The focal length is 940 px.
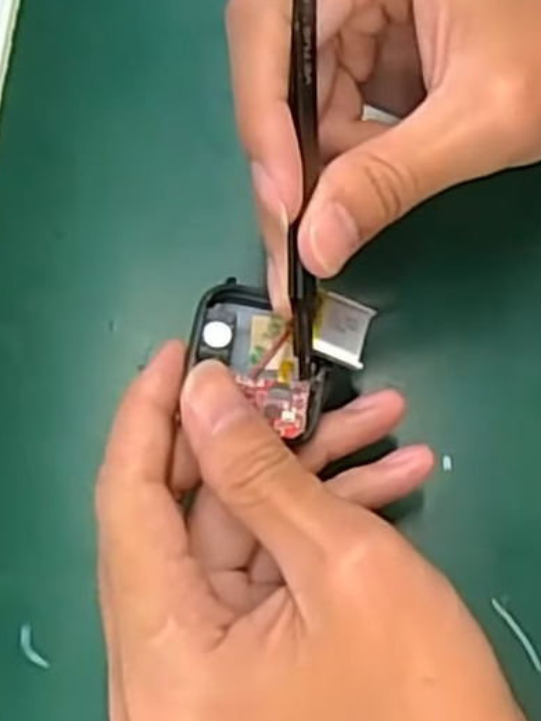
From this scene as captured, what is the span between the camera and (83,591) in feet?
0.92

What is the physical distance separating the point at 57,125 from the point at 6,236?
1.76 inches

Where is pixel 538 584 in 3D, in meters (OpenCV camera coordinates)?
(0.079, 0.066, 0.273)

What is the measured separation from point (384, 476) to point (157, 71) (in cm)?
17.4

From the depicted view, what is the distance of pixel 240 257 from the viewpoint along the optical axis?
0.31m

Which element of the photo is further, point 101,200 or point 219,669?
point 101,200

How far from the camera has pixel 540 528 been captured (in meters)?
0.28

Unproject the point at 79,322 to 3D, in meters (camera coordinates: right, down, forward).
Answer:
(-0.060, -0.013, 0.305)

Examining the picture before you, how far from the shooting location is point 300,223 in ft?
0.75

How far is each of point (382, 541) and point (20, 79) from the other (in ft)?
0.71

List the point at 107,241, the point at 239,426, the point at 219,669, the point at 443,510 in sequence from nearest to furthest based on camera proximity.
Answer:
1. the point at 219,669
2. the point at 239,426
3. the point at 443,510
4. the point at 107,241

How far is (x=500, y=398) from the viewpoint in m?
0.29

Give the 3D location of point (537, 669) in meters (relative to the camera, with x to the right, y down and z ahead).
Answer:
(0.077, 0.088, 0.266)

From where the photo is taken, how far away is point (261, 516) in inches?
8.90

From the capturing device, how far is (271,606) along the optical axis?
0.706 ft

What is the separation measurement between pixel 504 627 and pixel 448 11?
0.17m

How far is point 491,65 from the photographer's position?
0.23 metres

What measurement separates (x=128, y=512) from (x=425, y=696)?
0.252 ft

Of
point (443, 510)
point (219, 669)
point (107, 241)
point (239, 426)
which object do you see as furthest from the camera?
point (107, 241)

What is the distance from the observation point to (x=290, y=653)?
20.5 cm

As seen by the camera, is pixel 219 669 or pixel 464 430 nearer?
pixel 219 669

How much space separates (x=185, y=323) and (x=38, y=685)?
4.47 inches

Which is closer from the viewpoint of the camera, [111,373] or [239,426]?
[239,426]
